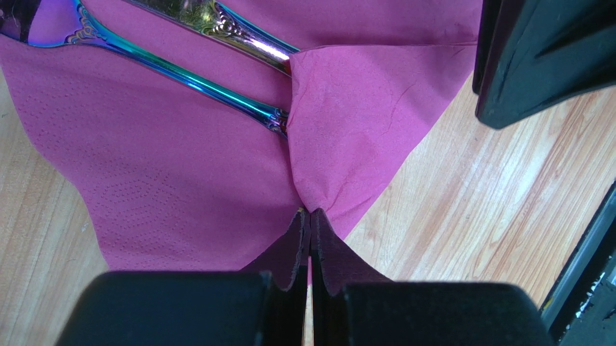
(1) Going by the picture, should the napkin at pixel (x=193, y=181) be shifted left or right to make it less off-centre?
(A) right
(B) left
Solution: (A) right
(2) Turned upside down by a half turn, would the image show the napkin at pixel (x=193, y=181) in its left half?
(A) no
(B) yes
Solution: (A) no
